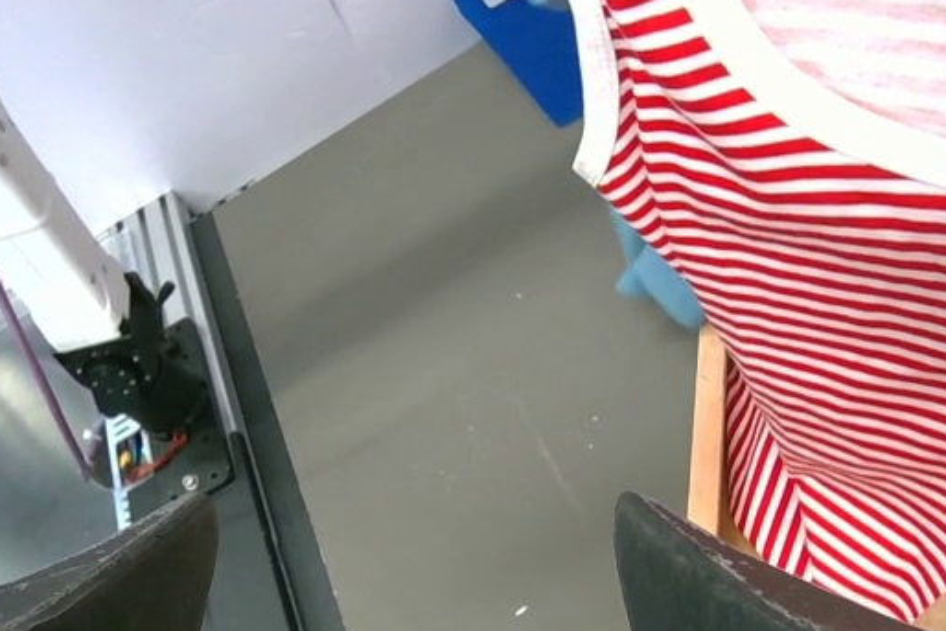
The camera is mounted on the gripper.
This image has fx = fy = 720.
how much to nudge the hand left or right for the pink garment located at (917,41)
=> right: 0.128 metres
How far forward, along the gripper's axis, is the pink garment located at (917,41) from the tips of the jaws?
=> 0.109 metres
